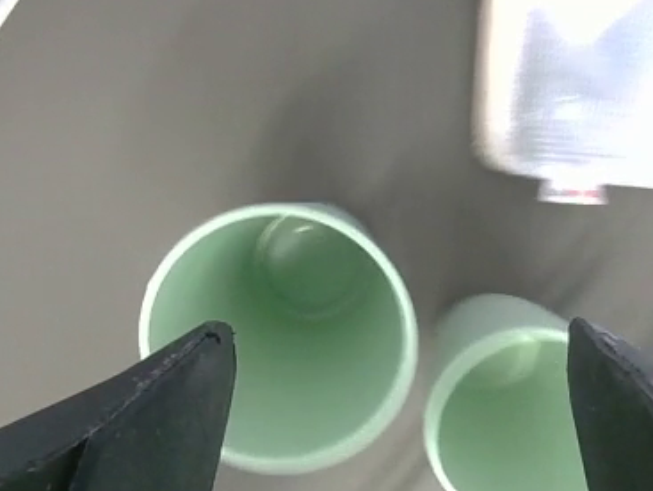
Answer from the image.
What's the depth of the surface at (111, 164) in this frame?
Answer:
0.349m
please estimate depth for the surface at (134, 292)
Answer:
0.359m
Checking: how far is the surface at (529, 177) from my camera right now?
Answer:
0.335m
